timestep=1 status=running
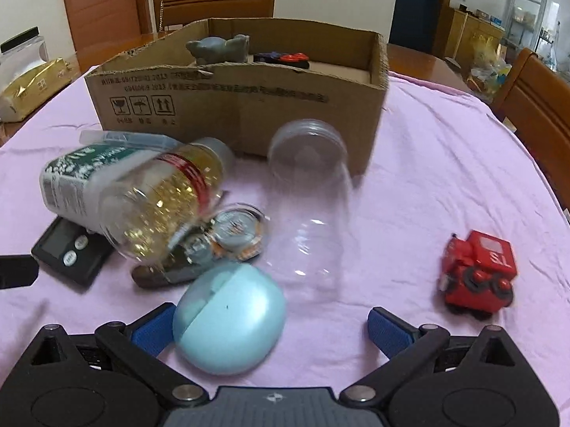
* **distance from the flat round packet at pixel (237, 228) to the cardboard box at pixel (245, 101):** 9.0 centimetres
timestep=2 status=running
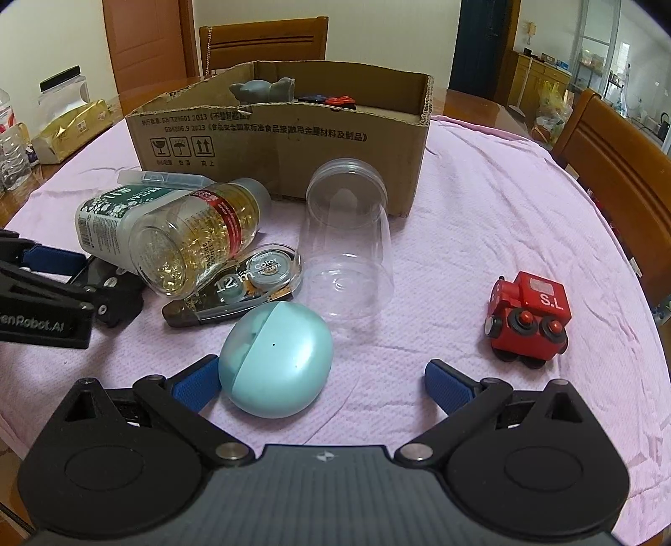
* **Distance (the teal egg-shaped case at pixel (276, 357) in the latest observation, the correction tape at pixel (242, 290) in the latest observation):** 5.9 centimetres
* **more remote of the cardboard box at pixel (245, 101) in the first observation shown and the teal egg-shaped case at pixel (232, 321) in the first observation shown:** the cardboard box
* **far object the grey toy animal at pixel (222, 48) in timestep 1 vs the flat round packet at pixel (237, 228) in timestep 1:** the grey toy animal
